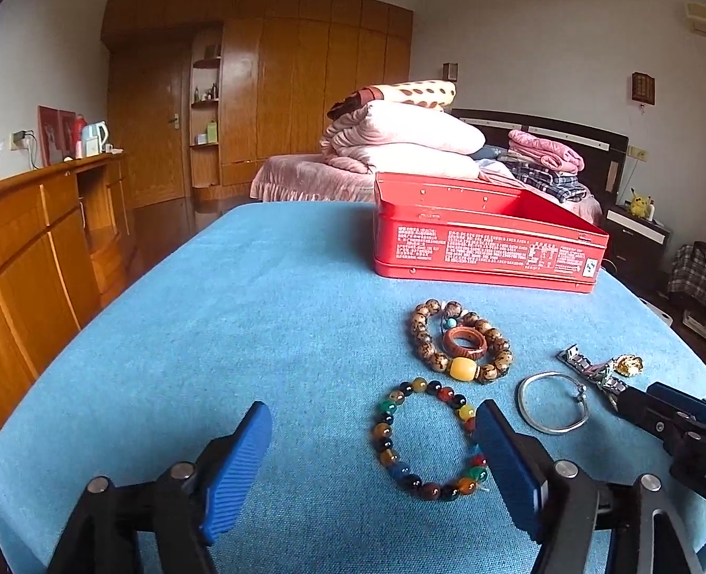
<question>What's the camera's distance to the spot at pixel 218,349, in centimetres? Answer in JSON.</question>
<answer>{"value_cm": 19.3}</answer>
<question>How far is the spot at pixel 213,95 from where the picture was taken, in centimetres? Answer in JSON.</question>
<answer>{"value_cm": 277.4}</answer>
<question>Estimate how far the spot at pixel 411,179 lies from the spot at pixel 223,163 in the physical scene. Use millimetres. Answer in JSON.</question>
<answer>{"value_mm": 3180}</answer>
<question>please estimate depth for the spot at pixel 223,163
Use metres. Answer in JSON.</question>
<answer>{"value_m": 3.046}</answer>
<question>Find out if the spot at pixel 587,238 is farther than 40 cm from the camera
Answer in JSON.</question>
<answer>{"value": false}</answer>
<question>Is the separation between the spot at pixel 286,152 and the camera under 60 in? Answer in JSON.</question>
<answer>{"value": false}</answer>
